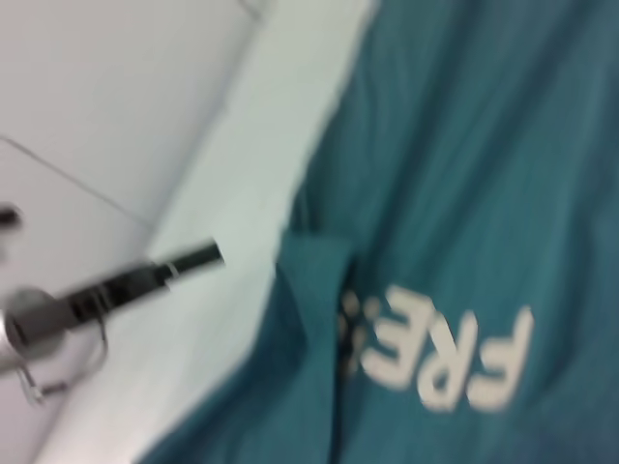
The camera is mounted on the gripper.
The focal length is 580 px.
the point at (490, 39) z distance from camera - 0.451 m
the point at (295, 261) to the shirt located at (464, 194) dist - 0.140 m
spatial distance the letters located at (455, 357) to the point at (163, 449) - 0.228 m
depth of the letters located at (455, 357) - 0.322 m
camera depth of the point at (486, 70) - 0.433 m
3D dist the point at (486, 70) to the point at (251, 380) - 0.282 m
